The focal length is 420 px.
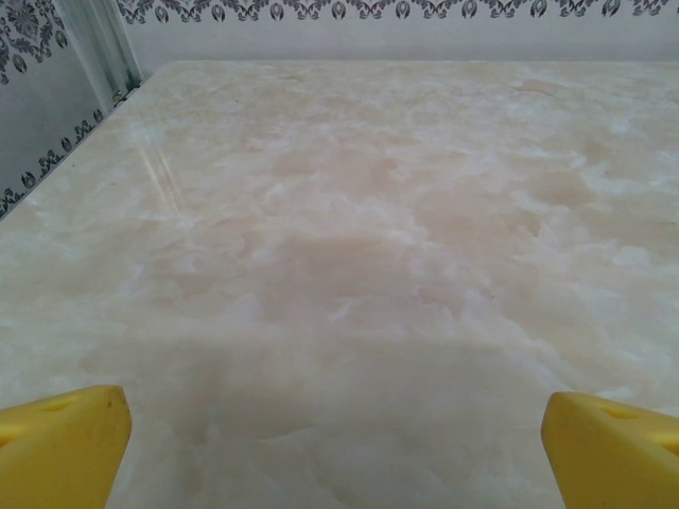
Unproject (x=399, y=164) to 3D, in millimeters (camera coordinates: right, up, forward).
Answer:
(45, 63, 283)

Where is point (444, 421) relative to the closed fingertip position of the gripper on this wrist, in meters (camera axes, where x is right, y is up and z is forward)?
(0.043, -0.029, 0.068)

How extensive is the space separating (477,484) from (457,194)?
16.5 cm

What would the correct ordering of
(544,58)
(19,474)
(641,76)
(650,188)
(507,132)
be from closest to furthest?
(19,474), (650,188), (507,132), (641,76), (544,58)

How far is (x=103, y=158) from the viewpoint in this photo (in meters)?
0.312

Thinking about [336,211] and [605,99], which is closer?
[336,211]

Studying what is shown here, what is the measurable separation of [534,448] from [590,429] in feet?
0.285

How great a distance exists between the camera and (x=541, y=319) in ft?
0.627

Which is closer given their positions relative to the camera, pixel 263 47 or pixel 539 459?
pixel 539 459

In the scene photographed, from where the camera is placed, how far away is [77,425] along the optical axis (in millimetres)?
78

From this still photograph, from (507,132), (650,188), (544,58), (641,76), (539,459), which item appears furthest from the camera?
(544,58)

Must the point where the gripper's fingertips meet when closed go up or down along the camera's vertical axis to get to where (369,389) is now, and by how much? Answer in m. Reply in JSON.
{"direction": "down", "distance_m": 0.020}

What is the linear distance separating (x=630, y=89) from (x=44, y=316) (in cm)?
44.5

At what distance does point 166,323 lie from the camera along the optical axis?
7.95 inches

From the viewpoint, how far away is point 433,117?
0.326m

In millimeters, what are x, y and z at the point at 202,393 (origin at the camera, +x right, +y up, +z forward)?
(-55, -57, 175)

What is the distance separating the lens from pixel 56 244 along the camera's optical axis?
24.7cm

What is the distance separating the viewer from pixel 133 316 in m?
0.206

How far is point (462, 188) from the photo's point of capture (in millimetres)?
261

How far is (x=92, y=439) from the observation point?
0.083m

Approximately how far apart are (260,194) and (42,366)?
0.487 ft

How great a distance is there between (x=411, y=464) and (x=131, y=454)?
107 mm

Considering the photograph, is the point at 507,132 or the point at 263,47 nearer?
the point at 507,132

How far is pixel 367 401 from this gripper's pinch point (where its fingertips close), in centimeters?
8.0

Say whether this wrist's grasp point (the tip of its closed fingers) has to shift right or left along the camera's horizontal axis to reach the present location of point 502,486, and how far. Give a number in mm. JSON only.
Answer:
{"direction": "right", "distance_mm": 59}

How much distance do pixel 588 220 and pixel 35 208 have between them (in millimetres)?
344

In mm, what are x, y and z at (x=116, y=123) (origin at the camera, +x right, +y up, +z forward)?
(-182, 113, 348)
